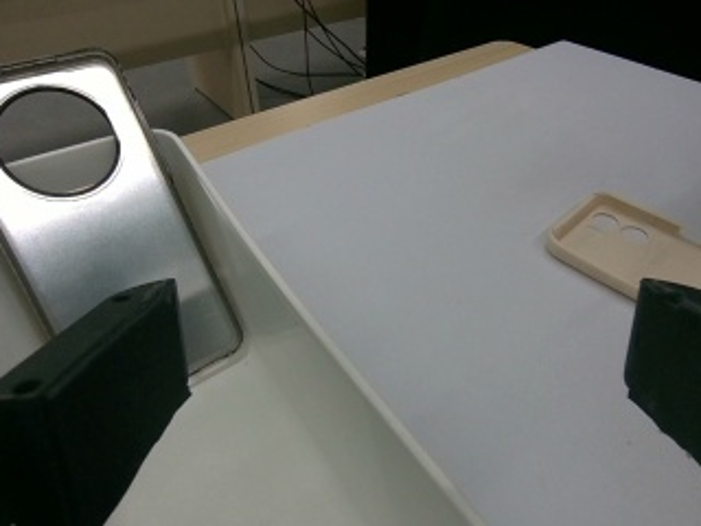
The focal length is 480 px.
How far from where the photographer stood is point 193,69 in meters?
2.062

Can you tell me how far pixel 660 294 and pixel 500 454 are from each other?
0.153m

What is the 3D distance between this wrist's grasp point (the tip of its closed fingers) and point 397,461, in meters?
0.052

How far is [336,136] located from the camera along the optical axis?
43.4 cm

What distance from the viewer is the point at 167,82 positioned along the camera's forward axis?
7.346ft

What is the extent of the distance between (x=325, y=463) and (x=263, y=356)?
0.205 feet

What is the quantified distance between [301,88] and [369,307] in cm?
196.3

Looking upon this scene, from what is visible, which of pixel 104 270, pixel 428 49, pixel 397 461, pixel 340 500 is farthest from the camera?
pixel 428 49

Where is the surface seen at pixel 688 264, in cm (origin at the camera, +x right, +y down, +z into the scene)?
(22.1, 0.1, 30.0)

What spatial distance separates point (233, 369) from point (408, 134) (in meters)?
0.280

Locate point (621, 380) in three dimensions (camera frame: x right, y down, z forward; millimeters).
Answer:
(140, 60, 239)

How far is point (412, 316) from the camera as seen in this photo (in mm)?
274

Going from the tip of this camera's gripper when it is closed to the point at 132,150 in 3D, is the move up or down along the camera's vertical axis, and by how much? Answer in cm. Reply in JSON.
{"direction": "up", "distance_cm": 6.4}

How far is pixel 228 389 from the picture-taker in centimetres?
24.2

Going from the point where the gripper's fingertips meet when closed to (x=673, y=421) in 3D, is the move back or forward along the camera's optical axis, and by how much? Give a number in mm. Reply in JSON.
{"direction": "back", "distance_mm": 33}

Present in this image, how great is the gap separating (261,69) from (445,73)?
1.845 m

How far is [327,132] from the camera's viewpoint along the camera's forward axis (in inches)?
17.39

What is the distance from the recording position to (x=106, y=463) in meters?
0.070

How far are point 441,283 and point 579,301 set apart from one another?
0.272 ft

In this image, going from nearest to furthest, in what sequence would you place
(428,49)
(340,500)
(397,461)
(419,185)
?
(397,461) → (340,500) → (419,185) → (428,49)

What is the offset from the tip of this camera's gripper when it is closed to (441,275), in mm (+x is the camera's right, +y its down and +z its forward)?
(44, 0, 186)

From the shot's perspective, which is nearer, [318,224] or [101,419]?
[101,419]

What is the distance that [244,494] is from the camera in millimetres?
203

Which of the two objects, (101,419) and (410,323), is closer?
(101,419)

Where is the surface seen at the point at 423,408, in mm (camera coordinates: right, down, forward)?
(36, 71, 230)

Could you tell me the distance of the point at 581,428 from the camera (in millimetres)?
220
